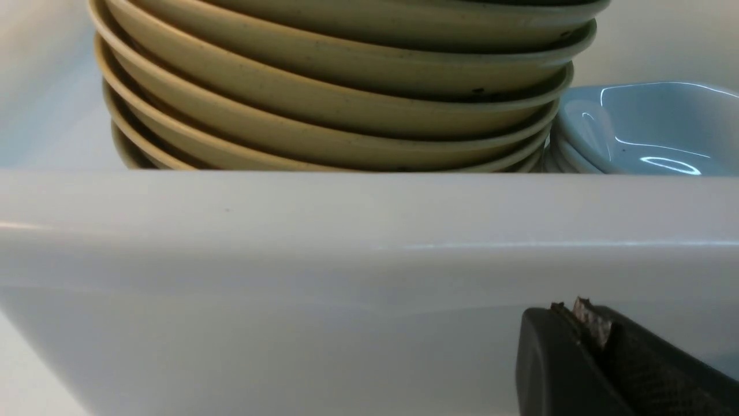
Of the spot at (x=546, y=21) and the spot at (x=671, y=23), the camera is farther from the spot at (x=671, y=23).
Looking at the spot at (x=493, y=161) and the spot at (x=529, y=163), the camera sits closer to the spot at (x=493, y=161).
The spot at (x=449, y=88) and the spot at (x=472, y=136) are 1 inch apart.
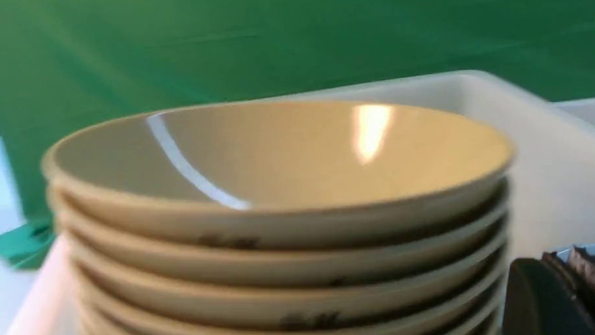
Of the spot at (x=242, y=14) and the spot at (x=546, y=154), the camera is farther from the spot at (x=242, y=14).
Looking at the spot at (x=61, y=53) and the spot at (x=538, y=279), the camera sits closer to the spot at (x=538, y=279).
The spot at (x=167, y=88) and the spot at (x=546, y=154) are 16 inches apart.
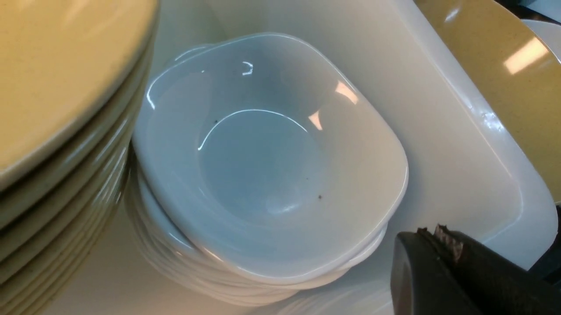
Of the spot at (x=244, y=37) and the spot at (x=38, y=297), the camera is farther from the spot at (x=244, y=37).
Looking at the spot at (x=464, y=79) and the spot at (x=36, y=211), the camera sits closer to the spot at (x=36, y=211).
The spot at (x=244, y=37) and the spot at (x=464, y=79) are 4 inches apart.
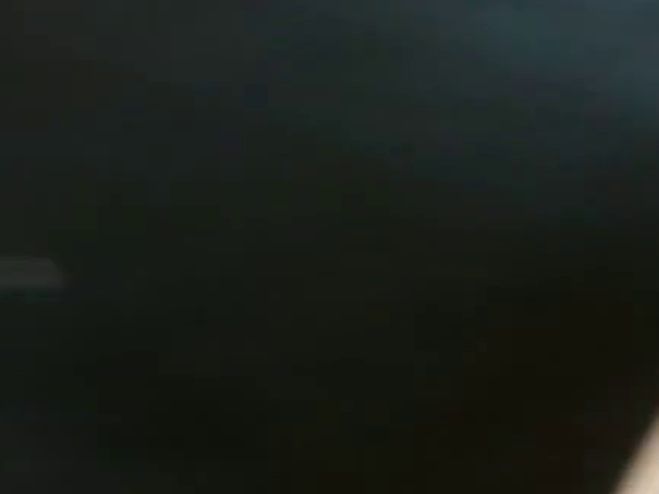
The spot at (x=601, y=376) and the spot at (x=467, y=186) are 1 inch apart.
